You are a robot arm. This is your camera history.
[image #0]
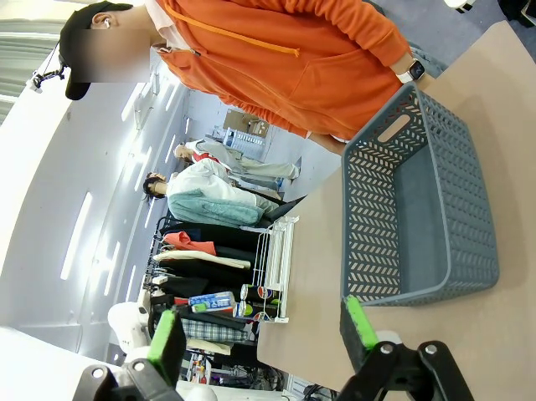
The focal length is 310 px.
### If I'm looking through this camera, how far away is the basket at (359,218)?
approximately 47 cm

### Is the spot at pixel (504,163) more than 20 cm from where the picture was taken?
yes

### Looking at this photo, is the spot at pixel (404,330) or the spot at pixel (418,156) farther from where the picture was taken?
the spot at pixel (418,156)

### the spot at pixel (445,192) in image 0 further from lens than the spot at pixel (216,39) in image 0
no

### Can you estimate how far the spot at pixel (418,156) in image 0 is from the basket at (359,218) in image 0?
approximately 16 cm

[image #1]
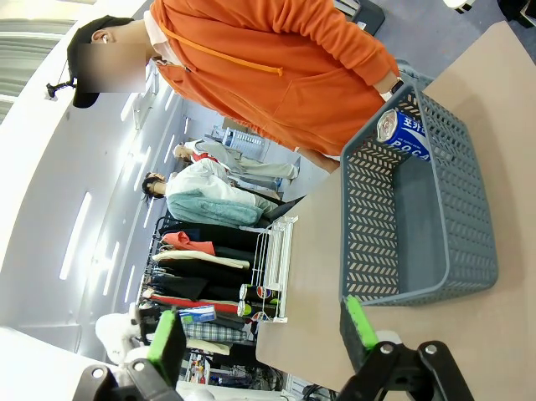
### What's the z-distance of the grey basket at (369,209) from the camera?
approximately 49 cm

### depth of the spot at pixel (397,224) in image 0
approximately 50 cm

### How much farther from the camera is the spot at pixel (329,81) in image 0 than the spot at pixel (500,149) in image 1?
23 cm

